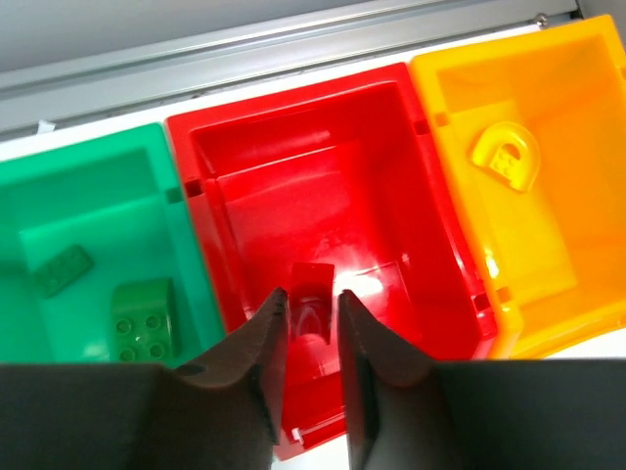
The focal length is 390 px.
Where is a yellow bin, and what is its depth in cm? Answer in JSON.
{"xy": [524, 110], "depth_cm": 27.3}
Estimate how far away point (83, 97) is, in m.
0.259
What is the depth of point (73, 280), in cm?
23.1
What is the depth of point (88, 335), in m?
0.229
